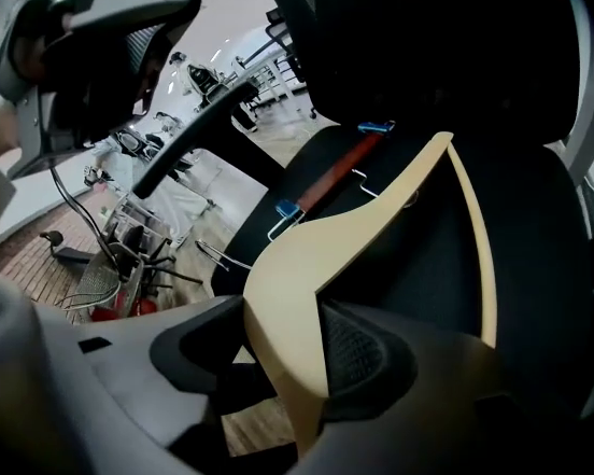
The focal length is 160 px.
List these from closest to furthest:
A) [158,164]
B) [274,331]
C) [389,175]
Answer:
[274,331] < [158,164] < [389,175]

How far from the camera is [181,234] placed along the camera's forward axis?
4.752 ft

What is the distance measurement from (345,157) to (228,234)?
1.098m

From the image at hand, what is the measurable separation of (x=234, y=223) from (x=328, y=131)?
1045mm

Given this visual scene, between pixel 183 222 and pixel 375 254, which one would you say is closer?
pixel 375 254

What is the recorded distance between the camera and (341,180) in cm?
22.4

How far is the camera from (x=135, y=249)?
1167mm

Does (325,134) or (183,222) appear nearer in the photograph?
(325,134)

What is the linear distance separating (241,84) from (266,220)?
8.76 inches

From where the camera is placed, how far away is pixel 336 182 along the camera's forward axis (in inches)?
8.76

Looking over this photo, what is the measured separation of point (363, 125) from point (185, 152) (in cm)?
30.7

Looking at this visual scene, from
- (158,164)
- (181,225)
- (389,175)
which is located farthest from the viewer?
(181,225)

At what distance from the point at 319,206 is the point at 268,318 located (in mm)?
163

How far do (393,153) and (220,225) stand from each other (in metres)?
1.315

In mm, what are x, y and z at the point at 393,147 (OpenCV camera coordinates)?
(156, -138, 220)

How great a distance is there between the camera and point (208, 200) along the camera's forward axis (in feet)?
5.221

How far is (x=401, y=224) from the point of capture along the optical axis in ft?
0.548

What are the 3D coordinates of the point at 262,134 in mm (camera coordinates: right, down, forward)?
(-456, -1394, 1919)

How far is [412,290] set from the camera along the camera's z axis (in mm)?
136

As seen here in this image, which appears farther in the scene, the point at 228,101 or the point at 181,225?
the point at 181,225

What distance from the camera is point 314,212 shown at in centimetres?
22.2

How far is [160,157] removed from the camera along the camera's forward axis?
147 millimetres

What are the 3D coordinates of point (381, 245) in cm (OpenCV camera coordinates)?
(9.0, 0.9, 16.8)
